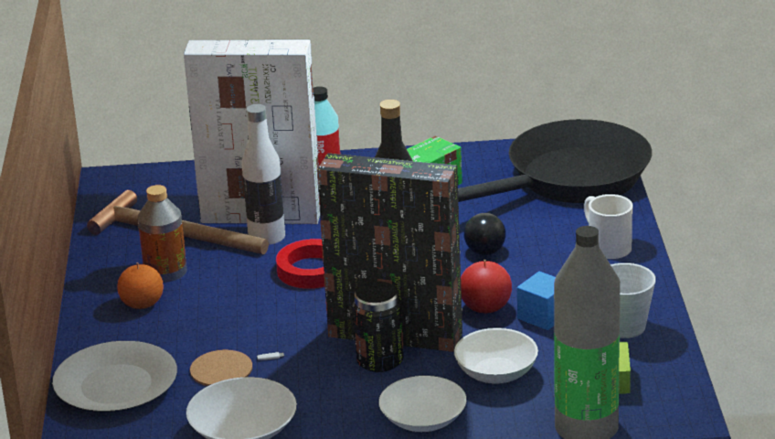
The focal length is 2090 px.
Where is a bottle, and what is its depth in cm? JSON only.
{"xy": [162, 235], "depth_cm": 323.3}
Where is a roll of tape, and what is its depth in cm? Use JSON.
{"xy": [297, 273], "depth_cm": 323.3}
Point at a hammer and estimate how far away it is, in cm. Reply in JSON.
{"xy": [189, 229], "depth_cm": 337.5}
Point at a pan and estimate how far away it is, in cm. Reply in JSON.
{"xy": [572, 161], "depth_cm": 355.3}
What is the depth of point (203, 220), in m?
3.430
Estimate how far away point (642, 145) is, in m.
3.522
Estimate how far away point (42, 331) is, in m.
3.006
